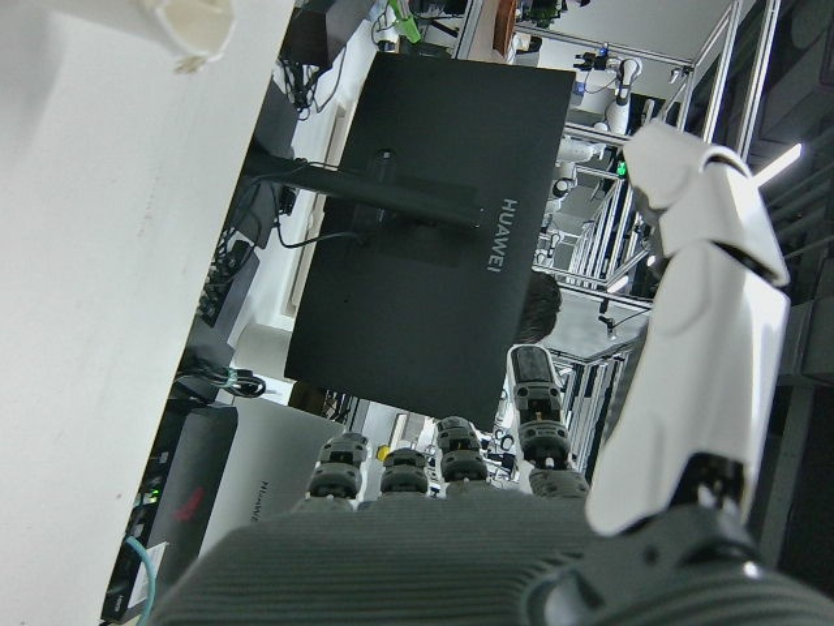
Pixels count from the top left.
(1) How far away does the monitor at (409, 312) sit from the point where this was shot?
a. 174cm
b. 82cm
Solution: b. 82cm
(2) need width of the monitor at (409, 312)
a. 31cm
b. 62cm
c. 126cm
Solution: a. 31cm
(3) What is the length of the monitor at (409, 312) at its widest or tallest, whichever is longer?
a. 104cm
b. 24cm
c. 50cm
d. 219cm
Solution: c. 50cm
